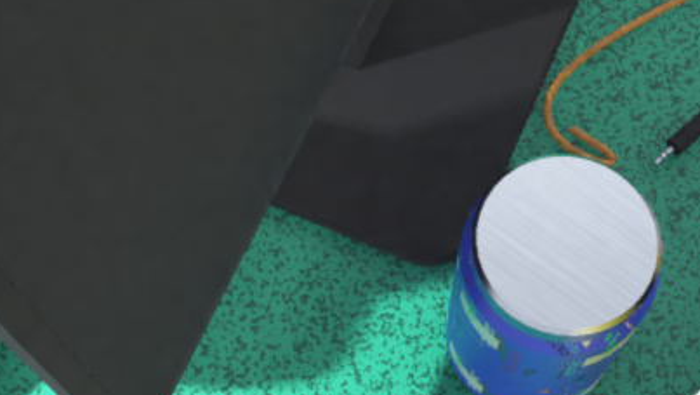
### For this photo, is the plug at pixel 690,133 or the monitor at pixel 195,30 closer to the camera?
The monitor.

### Pixel 419,166 is less than 300 millimeters from camera, true? Yes or no?
No.

### Pixel 421,296 or pixel 157,355, farther from camera?
Pixel 421,296.

